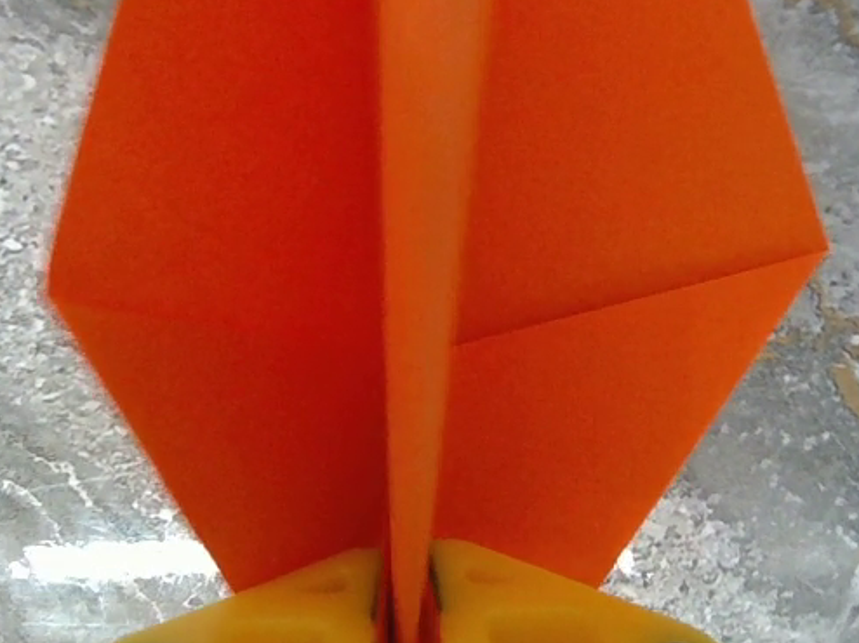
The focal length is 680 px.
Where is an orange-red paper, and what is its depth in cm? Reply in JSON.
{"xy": [439, 230], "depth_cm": 9.1}
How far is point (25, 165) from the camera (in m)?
0.089
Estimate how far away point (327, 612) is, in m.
0.071
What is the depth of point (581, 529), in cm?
10.4
